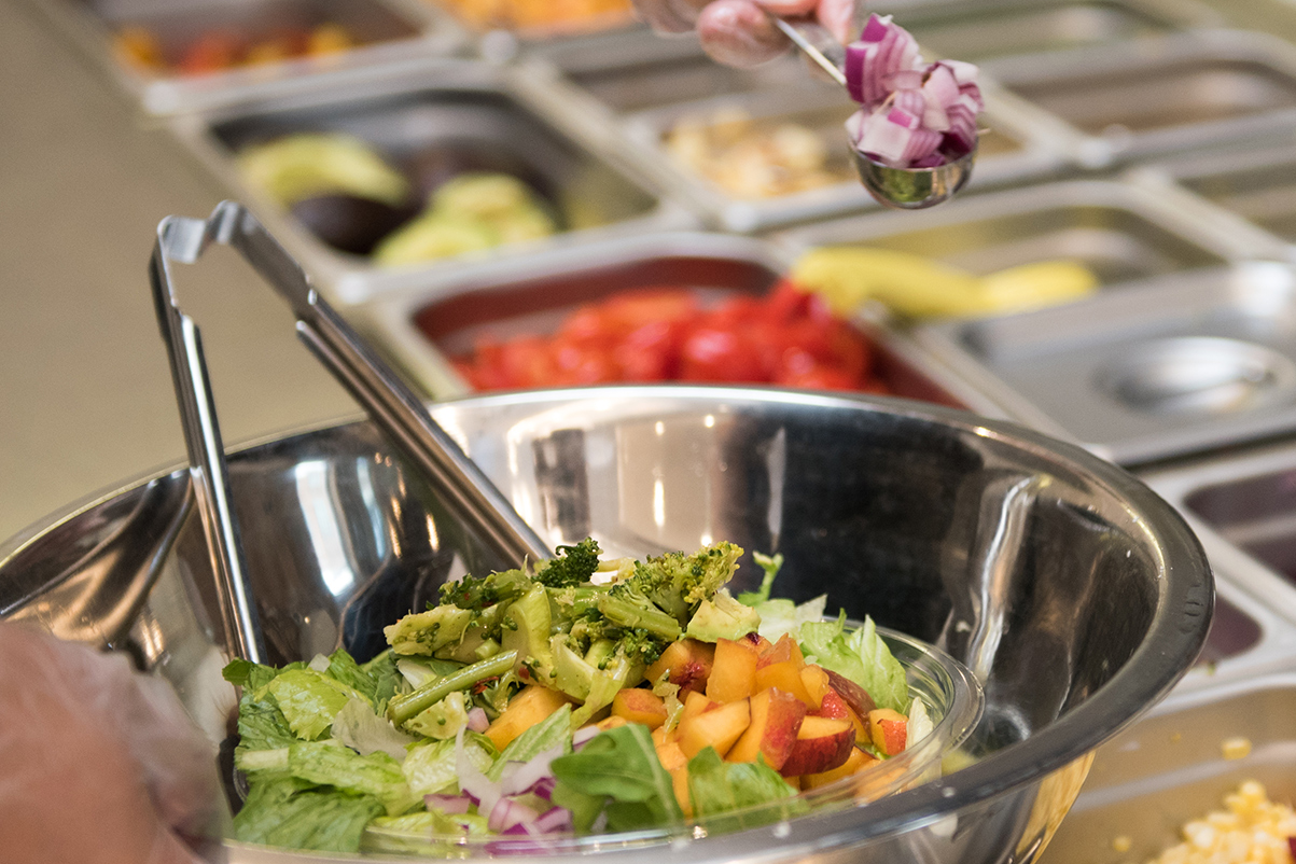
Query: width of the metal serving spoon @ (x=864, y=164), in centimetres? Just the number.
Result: 3.6
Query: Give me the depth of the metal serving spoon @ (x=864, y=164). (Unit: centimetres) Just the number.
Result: 93.0
